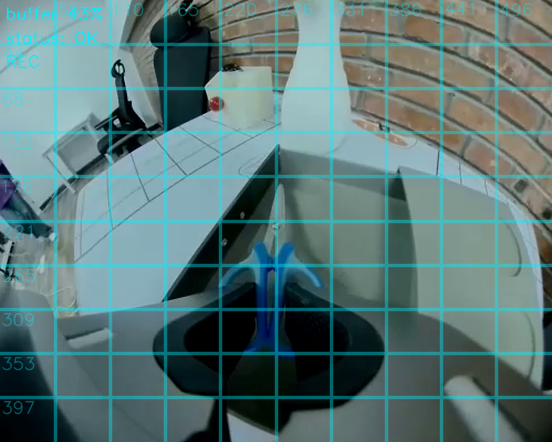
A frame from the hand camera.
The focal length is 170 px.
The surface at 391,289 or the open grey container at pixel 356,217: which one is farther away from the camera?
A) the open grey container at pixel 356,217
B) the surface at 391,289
A
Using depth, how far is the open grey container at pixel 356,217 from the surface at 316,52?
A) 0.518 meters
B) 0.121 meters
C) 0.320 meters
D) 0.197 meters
D
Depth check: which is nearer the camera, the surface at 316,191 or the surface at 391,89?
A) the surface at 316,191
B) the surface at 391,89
A
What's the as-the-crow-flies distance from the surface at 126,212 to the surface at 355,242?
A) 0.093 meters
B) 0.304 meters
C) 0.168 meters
B
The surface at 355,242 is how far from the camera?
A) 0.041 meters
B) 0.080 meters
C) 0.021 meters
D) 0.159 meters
D
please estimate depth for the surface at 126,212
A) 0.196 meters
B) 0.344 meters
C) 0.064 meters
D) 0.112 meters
A
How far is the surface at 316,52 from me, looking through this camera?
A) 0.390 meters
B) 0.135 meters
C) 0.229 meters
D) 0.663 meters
B
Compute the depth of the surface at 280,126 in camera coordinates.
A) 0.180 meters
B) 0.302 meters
B
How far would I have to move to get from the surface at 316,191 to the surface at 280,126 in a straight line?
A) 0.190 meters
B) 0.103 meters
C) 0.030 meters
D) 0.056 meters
A
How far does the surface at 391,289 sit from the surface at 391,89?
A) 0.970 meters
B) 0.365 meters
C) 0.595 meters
B
